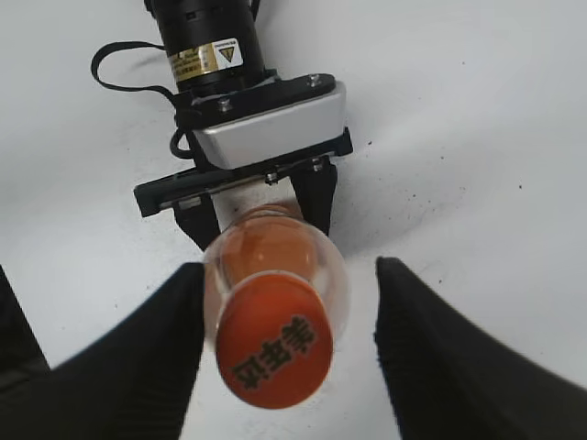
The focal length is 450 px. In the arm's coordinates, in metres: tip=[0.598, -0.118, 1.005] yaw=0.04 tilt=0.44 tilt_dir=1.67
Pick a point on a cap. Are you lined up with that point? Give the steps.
Cap: at (273, 352)
Going straight down, the gripper lands at: (291, 297)
Error right in the picture ≈ -0.004 m
Error up in the picture ≈ -0.010 m
Picture right, in the arm's axes = (cos(yaw), sin(yaw)) = (cos(0.04), sin(0.04)) = (0.999, 0.040)
Picture up, in the arm's axes = (-sin(yaw), cos(yaw)) = (-0.040, 0.999)
Move = error right * picture right + error up * picture up = -0.004 * (0.999, 0.040) + (-0.010) * (-0.040, 0.999) = (-0.004, -0.010) m
New position = tip + move = (0.598, -0.118) + (-0.004, -0.010) = (0.594, -0.128) m
Length of the move = sqrt((-0.004)^2 + (-0.010)^2) = 0.011 m
Lined up (within 0.02 m)? 0.011 < 0.02, so yes
